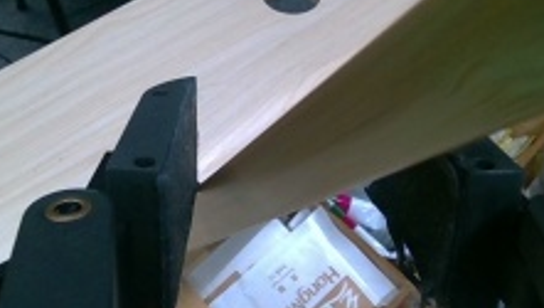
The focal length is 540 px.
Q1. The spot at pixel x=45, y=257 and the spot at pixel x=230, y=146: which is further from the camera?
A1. The spot at pixel x=230, y=146 is further away.

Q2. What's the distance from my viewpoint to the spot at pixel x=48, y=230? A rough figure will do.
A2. Estimated at 3 in.

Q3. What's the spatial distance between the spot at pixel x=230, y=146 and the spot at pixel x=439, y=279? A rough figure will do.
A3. Around 11 in, point to point.

